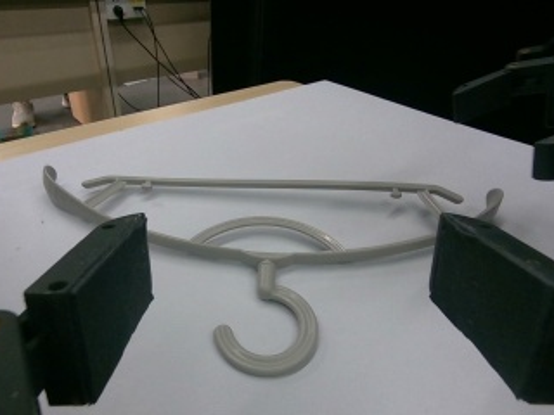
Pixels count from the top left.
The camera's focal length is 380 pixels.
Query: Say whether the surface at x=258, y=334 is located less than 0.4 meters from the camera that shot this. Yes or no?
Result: yes
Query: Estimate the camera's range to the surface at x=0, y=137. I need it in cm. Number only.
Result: 172.0
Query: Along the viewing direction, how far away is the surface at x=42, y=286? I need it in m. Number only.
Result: 0.064
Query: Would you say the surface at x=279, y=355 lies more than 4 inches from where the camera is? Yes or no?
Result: yes
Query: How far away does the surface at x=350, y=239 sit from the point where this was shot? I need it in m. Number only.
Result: 0.321
